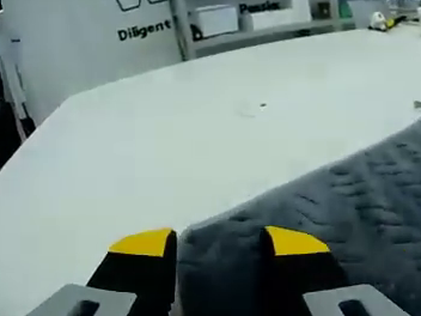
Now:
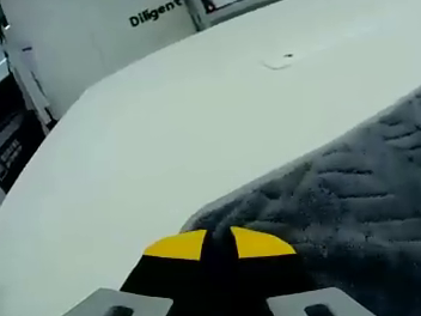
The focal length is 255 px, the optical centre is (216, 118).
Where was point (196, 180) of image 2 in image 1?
[177, 199]
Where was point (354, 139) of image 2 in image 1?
[306, 182]
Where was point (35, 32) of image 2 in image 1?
[27, 25]
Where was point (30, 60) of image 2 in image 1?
[17, 52]
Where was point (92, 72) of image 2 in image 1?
[73, 77]
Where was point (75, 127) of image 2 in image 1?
[61, 133]
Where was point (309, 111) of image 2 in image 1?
[272, 157]
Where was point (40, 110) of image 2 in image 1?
[17, 104]
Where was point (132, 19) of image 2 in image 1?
[120, 33]
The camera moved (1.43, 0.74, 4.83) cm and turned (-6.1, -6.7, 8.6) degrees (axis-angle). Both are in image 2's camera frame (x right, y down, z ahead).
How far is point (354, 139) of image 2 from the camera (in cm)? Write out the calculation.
Match in image 1: (306, 182)
Lens distortion: too large to triangulate
Depth by eye ≈ 13.7 cm
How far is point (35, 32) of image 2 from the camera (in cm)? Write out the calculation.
Match in image 1: (27, 25)
Lens distortion: too large to triangulate
Depth by eye ≈ 186.9 cm
